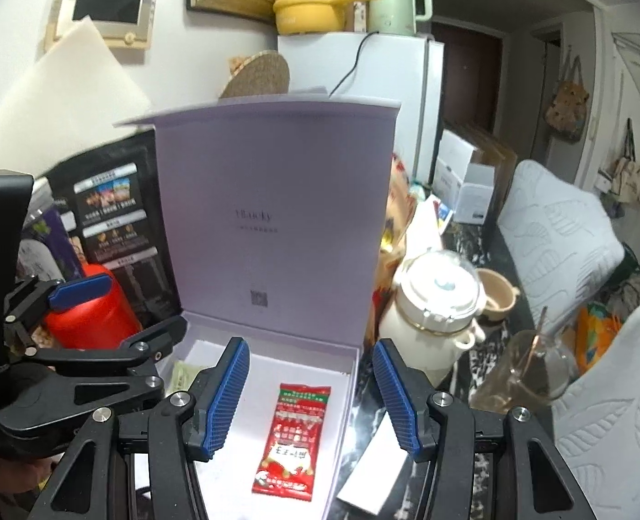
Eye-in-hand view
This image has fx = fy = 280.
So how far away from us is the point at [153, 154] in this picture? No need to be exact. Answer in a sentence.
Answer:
Relative to the camera, the point at [153, 154] sits at a depth of 25 cm.
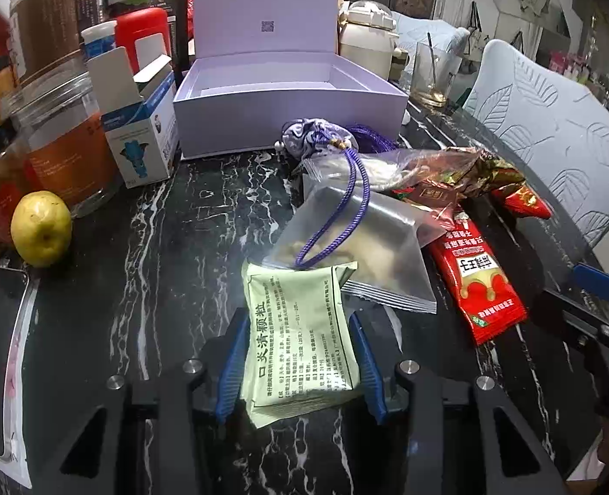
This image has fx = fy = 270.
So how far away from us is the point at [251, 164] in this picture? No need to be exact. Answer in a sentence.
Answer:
Relative to the camera, the point at [251, 164] sits at a depth of 21 cm.
